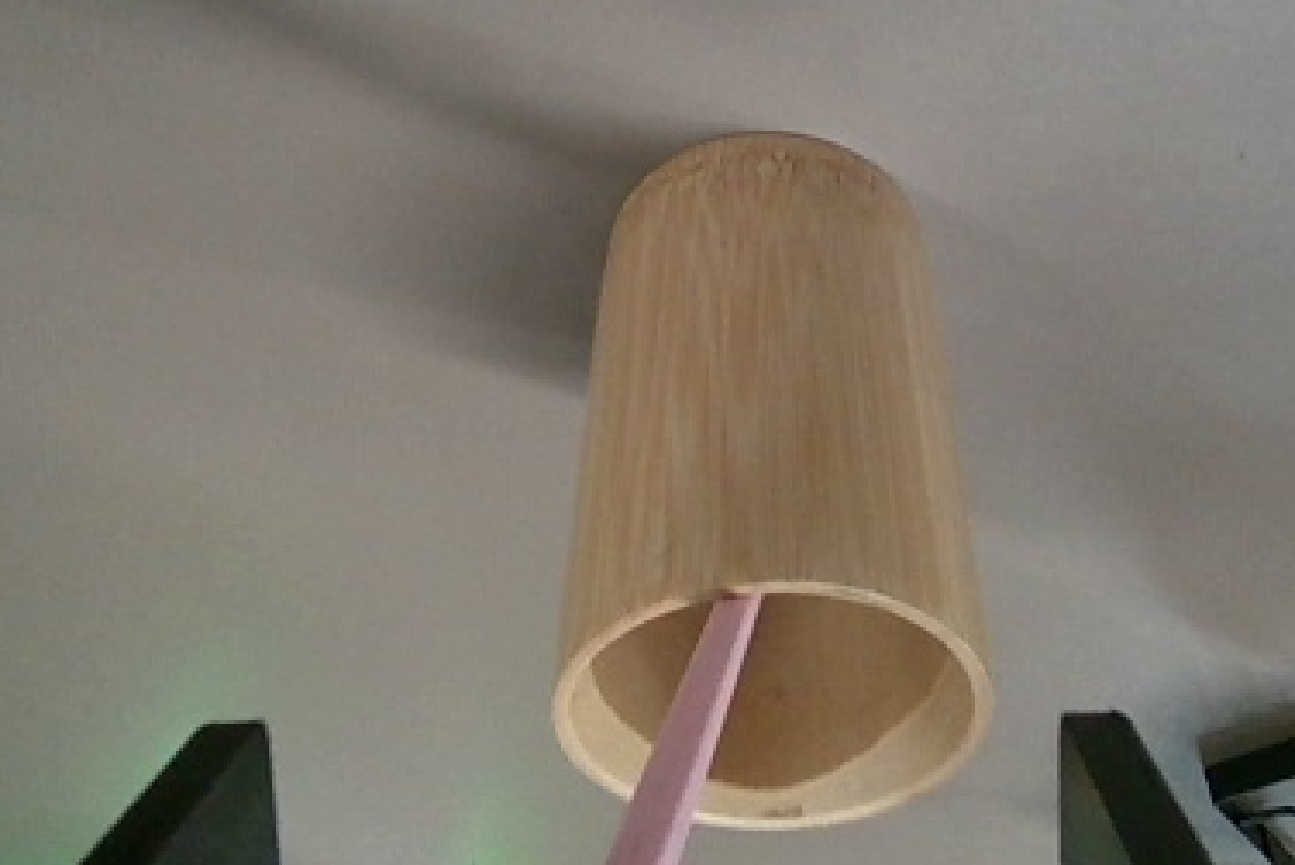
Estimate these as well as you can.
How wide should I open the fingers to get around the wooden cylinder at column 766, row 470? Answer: 73 mm
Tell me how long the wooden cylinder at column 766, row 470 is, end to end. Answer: 146 mm
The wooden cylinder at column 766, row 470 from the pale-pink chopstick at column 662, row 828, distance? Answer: 76 mm
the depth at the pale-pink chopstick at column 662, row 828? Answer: 164 mm
